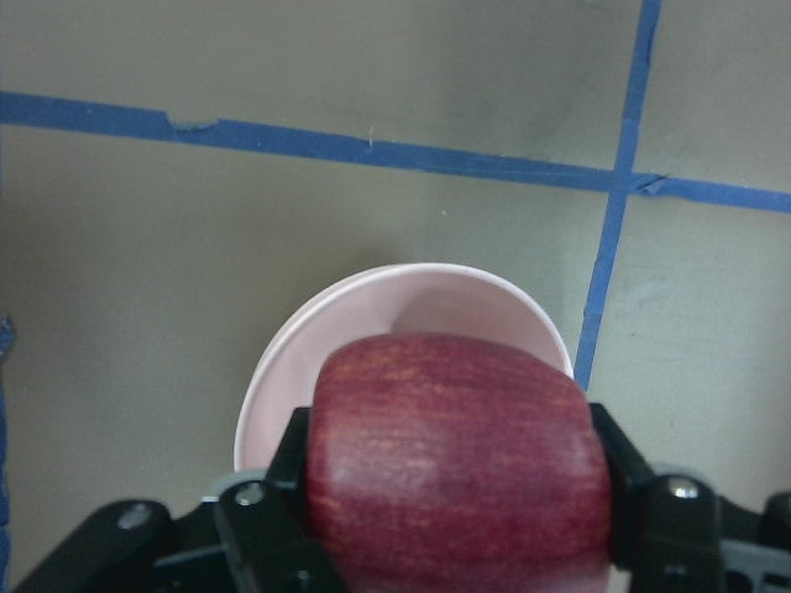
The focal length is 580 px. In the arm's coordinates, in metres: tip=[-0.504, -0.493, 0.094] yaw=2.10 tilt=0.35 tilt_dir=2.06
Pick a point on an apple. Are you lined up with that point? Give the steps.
Apple: pixel (460, 478)
Where the gripper would land: (447, 434)
Gap right in the image ~ -0.015 m (measured in the arm's xy plane; from this camera angle, the point appears right of the landing spot)
Gap up in the image ~ 0.011 m (measured in the arm's xy plane; from this camera angle, the point appears below the landing spot)
Image right, in the arm's axes = (cos(yaw), sin(yaw)) = (cos(2.10), sin(2.10)) = (-0.505, 0.863)
Image up, in the arm's axes = (-sin(yaw), cos(yaw)) = (-0.863, -0.505)
Move = gap right * image right + gap up * image up = -0.015 * (-0.505, 0.863) + 0.011 * (-0.863, -0.505) = (-0.002, -0.018) m
Target = tip + move = (-0.504, -0.493) + (-0.002, -0.018) = (-0.506, -0.511) m
Distance to move = sqrt((-0.002)**2 + (-0.018)**2) = 0.018 m
Lined up (within 0.02 m)? 0.018 < 0.02, so yes
